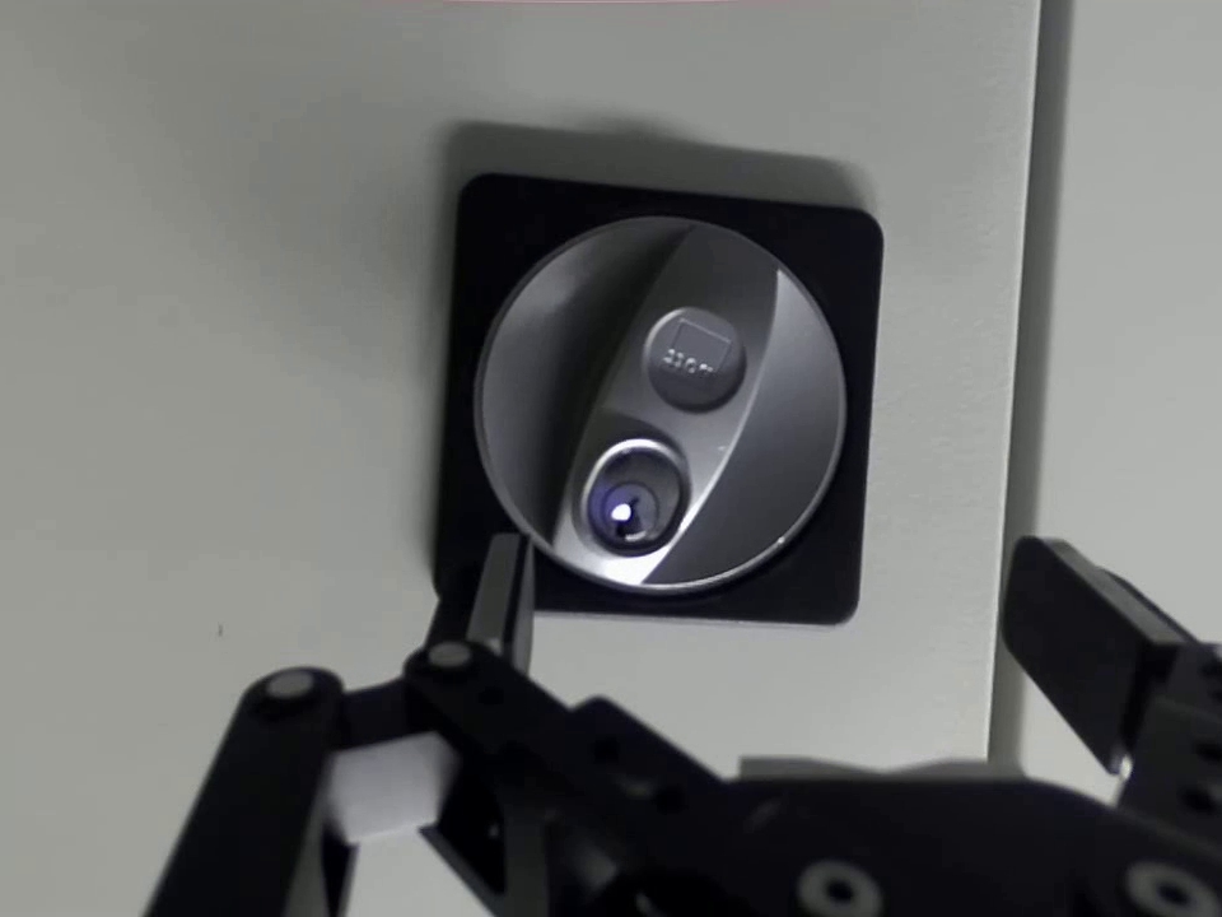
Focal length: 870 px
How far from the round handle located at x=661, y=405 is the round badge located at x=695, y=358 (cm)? 1.2 cm.
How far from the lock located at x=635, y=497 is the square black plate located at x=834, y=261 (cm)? 6.5 cm.
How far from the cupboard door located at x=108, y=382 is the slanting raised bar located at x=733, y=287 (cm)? 12.2 cm.
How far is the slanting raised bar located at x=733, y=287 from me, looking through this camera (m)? 0.169 m.
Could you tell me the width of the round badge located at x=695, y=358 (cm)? 1.9 cm.
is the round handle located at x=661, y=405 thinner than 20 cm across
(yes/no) Yes.
